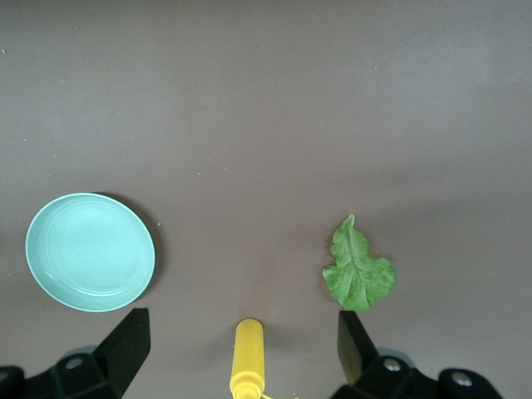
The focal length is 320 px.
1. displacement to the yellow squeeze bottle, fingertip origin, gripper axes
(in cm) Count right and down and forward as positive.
[-1.5, 21.1, 23.4]
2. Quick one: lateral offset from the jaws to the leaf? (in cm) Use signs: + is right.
17.0
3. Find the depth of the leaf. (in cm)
54.8
